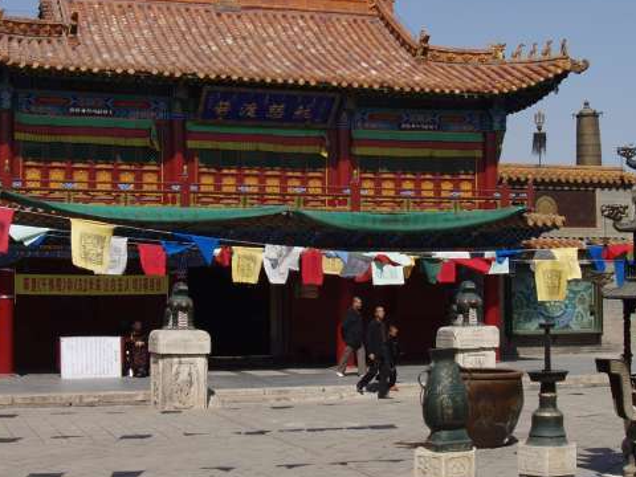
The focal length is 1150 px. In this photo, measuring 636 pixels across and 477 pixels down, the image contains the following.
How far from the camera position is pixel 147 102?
24955 millimetres

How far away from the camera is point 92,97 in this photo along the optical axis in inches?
971

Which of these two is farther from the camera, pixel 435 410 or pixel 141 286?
pixel 141 286

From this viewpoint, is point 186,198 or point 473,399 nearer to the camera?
point 473,399

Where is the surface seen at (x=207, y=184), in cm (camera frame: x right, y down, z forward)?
(-243, -118, 2531)

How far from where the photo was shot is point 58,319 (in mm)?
25199

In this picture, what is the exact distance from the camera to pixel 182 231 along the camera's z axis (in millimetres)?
23438

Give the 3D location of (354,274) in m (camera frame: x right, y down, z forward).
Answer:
(0.75, 0.75, 23.70)

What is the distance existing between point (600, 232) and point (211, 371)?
1116 cm

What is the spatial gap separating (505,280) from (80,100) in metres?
11.3

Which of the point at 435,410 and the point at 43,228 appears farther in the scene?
the point at 43,228

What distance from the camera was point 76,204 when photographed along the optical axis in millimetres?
23160

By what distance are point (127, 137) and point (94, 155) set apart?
2.68ft

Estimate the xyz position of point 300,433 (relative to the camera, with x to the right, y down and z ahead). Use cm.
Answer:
(-25, 272, 1606)

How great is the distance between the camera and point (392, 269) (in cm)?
2406

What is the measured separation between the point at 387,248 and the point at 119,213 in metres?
6.11

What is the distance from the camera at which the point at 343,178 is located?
26.1 metres

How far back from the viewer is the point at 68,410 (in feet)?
61.7

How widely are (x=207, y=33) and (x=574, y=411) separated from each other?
42.9 feet

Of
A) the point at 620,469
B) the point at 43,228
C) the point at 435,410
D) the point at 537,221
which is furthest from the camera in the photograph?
the point at 537,221

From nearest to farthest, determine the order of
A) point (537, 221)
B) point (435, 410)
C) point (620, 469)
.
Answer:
point (435, 410) → point (620, 469) → point (537, 221)

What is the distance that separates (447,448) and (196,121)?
1628cm

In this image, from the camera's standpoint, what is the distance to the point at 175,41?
26.0 metres
